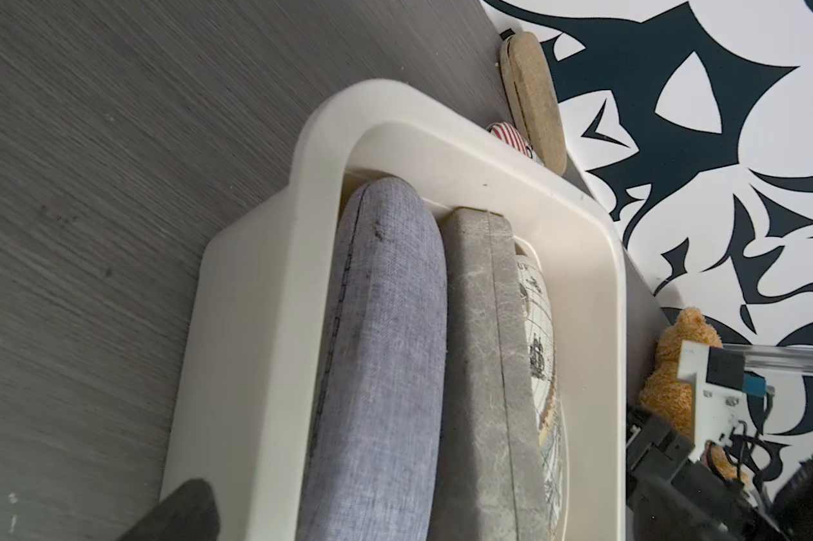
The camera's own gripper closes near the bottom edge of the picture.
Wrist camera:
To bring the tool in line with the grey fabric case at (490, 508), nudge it right.
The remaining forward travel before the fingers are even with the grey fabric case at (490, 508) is 4.9 cm.
